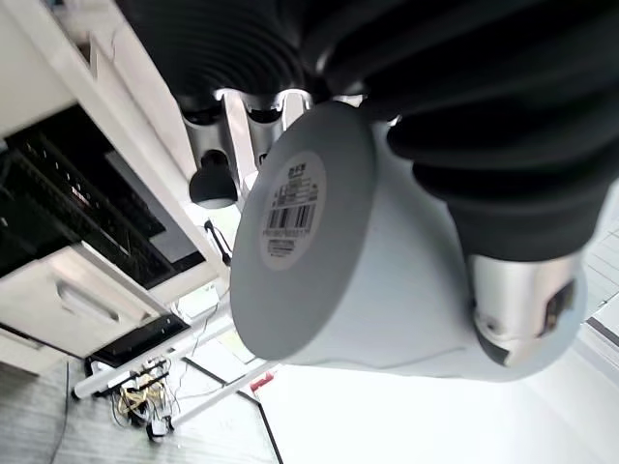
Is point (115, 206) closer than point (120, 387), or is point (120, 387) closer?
point (115, 206)

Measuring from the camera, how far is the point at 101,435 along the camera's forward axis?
1168 mm

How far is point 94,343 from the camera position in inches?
28.76

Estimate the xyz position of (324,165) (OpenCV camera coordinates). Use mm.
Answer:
(2, -23, 83)

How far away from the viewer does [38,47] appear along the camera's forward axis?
531mm

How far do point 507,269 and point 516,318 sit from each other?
16mm

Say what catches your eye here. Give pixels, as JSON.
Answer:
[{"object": "barcode label", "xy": [293, 202]}]

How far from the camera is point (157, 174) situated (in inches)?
29.90

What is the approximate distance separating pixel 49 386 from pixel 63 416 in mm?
115

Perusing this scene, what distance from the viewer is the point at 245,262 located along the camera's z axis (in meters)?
0.105

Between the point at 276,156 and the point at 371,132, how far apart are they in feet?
0.140

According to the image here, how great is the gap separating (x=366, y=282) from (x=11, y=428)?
1.301 meters

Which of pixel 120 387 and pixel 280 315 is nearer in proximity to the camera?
pixel 280 315

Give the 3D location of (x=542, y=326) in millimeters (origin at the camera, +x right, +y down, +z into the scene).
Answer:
(57, 20, 76)

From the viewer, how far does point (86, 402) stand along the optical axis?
1.184 m

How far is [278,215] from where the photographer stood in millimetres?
95

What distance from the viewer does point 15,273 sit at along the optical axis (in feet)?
1.772

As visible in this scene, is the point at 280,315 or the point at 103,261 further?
the point at 103,261
